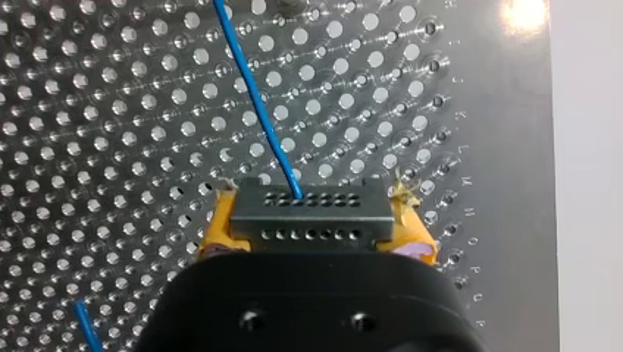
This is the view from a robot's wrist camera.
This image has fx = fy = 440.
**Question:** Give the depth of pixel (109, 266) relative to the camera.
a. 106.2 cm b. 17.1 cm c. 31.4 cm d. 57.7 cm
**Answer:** c. 31.4 cm

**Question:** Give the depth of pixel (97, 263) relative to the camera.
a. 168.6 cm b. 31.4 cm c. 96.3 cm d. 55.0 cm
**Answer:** b. 31.4 cm

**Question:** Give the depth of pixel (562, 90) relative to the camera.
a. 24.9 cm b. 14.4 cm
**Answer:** a. 24.9 cm

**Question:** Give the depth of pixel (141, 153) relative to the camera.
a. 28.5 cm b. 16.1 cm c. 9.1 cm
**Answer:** a. 28.5 cm

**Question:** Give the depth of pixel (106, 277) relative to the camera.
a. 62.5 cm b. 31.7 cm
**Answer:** b. 31.7 cm

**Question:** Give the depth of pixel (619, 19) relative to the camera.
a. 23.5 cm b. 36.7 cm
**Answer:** a. 23.5 cm

